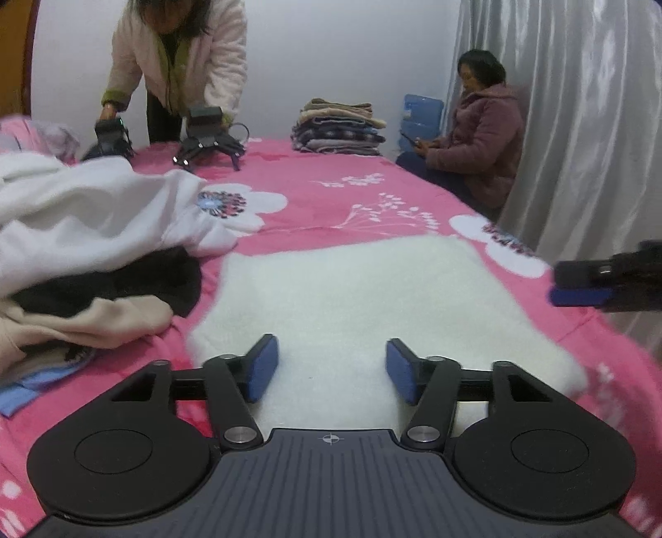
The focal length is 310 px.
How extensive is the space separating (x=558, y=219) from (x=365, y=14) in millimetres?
1496

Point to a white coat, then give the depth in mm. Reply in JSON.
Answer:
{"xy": [177, 61], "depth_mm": 691}

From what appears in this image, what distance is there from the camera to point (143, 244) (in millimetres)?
263

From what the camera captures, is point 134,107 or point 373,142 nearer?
point 373,142

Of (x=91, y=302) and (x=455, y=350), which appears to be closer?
(x=455, y=350)

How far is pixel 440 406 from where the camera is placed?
0.230 ft

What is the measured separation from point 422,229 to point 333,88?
1.477m

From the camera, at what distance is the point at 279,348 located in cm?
15.6

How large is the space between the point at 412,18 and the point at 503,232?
1.692 m

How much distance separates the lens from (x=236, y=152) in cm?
68.4

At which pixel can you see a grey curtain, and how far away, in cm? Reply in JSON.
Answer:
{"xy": [579, 124], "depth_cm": 86.4}

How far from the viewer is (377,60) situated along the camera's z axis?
4.906 feet

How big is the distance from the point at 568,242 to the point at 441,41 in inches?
55.26

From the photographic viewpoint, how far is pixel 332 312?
17.8 cm

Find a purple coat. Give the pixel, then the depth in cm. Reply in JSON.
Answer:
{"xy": [476, 136], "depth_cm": 110.8}

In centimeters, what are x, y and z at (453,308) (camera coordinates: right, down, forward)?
(7.6, 2.3, 18.5)

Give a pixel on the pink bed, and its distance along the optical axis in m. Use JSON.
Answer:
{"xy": [331, 195], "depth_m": 0.558}

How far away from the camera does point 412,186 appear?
2.174 ft

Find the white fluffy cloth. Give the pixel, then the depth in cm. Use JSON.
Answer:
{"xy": [363, 297], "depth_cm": 18.9}

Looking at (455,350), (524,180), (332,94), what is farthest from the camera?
(332,94)

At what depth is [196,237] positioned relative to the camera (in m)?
0.335

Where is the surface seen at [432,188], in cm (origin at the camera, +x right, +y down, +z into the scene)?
(22.8, -19.1, 66.9)
